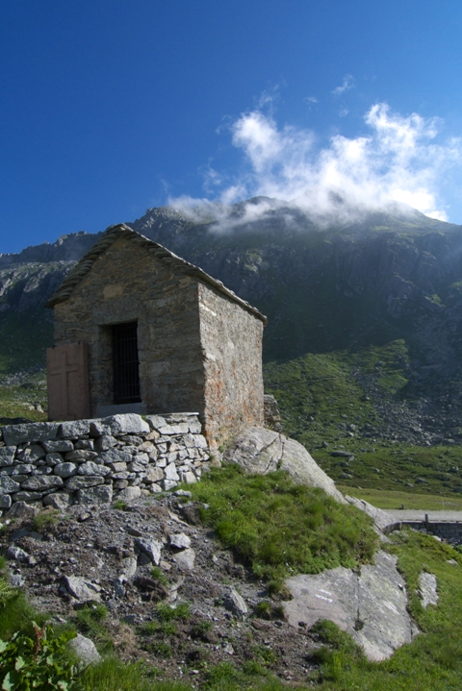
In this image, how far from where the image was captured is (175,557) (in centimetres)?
724

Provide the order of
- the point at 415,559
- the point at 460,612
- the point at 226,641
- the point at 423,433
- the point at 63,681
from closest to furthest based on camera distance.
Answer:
the point at 63,681, the point at 226,641, the point at 460,612, the point at 415,559, the point at 423,433

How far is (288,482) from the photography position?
432 inches

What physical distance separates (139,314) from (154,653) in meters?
8.00

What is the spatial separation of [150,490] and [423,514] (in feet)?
84.5

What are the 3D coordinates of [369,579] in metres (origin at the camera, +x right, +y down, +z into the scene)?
(2.57, 4.37, 9.20)

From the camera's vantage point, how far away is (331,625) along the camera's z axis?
22.7 feet

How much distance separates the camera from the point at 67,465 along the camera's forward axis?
26.1 ft

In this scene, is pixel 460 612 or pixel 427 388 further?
pixel 427 388

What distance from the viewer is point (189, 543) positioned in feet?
25.1

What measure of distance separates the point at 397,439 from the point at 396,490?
19.6m

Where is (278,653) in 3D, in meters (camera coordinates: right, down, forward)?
(0.59, 3.80, 6.08)

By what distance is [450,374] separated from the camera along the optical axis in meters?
77.8

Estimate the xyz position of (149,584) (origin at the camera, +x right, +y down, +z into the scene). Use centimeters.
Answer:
(-107, 316, 653)

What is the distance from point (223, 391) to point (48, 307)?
5.77 metres

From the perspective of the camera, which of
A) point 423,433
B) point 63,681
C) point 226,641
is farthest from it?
point 423,433

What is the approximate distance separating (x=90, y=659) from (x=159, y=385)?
7118mm

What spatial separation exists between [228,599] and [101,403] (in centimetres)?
696

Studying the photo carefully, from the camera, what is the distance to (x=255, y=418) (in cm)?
1491

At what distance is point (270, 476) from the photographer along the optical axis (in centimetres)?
1123

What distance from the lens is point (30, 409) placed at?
1731cm

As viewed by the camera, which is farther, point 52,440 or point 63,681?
point 52,440

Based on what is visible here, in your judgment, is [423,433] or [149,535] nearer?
[149,535]
